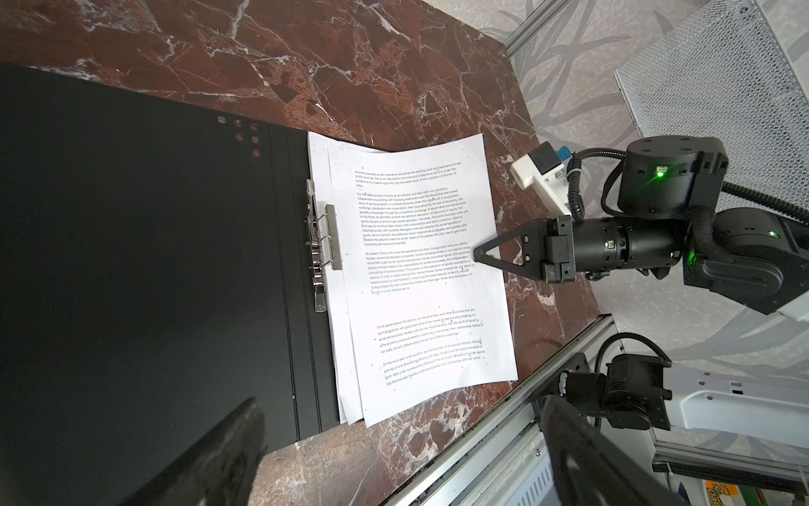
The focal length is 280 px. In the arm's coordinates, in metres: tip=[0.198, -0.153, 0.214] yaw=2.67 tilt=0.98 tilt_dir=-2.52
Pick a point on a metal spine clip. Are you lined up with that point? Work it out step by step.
Metal spine clip: at (316, 241)
Going straight down, the gripper lands at: (268, 388)
Gap right in the picture: about 0.026 m
Gap up in the picture: about 0.136 m
Picture right, in the arm's axes = (cos(yaw), sin(yaw)) = (cos(2.67), sin(2.67)) = (-0.891, 0.454)
Picture up, in the arm's axes = (-sin(yaw), cos(yaw)) = (-0.454, -0.891)
Move = gap right * picture right + gap up * picture up = 0.026 * (-0.891, 0.454) + 0.136 * (-0.454, -0.891) = (-0.085, -0.109) m
Target = tip + move = (0.198, -0.153) + (-0.085, -0.109) = (0.113, -0.262) m
Distance to move = sqrt((-0.085)^2 + (-0.109)^2) = 0.138 m
Lined up (within 0.02 m)? 0.138 >= 0.02, so no
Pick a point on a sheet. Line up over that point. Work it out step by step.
Sheet: at (428, 311)
Going straight down, the gripper lands at: (268, 388)
Gap right in the picture: about 0.181 m
Gap up in the picture: about 0.079 m
Picture right, in the arm's axes = (cos(yaw), sin(yaw)) = (cos(2.67), sin(2.67)) = (-0.891, 0.454)
Picture up, in the arm's axes = (-sin(yaw), cos(yaw)) = (-0.454, -0.891)
Move = gap right * picture right + gap up * picture up = 0.181 * (-0.891, 0.454) + 0.079 * (-0.454, -0.891) = (-0.197, 0.012) m
Target = tip + move = (0.198, -0.153) + (-0.197, 0.012) = (0.001, -0.141) m
Distance to move = sqrt((-0.197)^2 + 0.012^2) = 0.197 m
Lined up before the move (within 0.02 m)? 0.197 >= 0.02, so no
